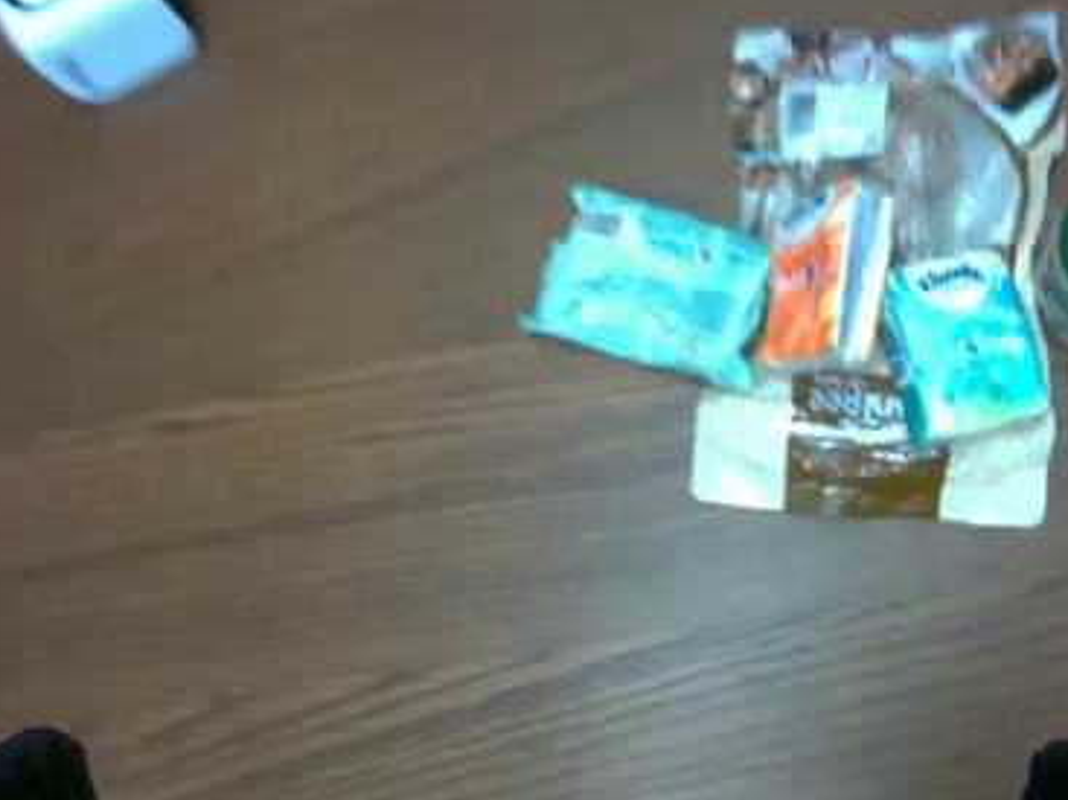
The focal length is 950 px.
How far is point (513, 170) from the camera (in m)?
0.506
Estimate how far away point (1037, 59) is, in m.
0.414
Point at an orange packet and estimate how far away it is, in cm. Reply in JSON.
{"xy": [830, 242], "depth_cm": 38.5}
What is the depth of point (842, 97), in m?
0.441
